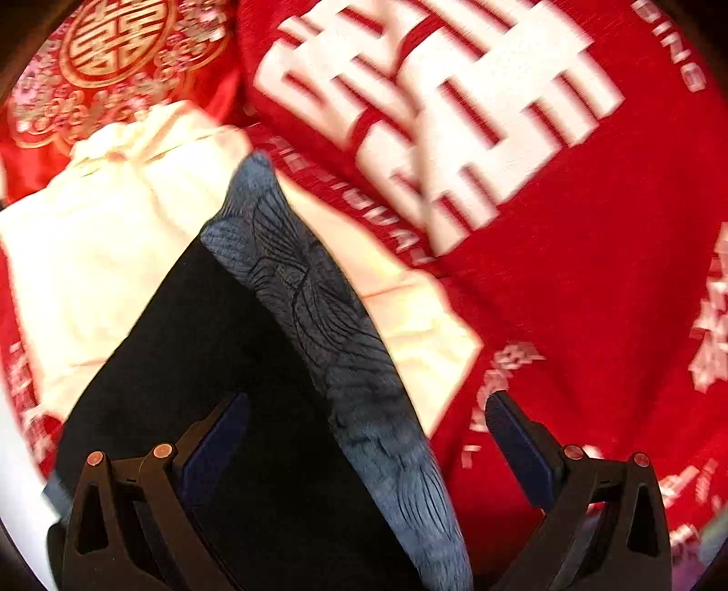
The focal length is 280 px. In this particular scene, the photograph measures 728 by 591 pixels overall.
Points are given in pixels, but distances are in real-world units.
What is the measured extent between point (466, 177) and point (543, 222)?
0.240 feet

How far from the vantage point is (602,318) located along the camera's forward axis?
0.193 meters

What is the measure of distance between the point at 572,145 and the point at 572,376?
22.5 cm

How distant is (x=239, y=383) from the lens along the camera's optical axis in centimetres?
16.6

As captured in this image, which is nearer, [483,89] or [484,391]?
[483,89]

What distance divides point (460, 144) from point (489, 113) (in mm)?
37

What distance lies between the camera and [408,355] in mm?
237

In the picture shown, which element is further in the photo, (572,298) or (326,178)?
(326,178)

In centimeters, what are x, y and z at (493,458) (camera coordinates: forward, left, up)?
(25.1, -13.9, -16.3)

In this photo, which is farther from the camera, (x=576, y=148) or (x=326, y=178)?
(x=326, y=178)

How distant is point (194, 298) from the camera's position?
0.170 m

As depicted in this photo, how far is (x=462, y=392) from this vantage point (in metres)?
0.263

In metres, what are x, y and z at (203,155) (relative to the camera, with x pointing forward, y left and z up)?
(0.218, 0.164, 0.154)

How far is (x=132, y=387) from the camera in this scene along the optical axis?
5.20 inches

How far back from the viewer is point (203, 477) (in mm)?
64

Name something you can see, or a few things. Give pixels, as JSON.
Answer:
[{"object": "cream garment", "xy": [114, 237]}]

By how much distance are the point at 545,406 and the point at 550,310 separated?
0.140 m

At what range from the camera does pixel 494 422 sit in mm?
96
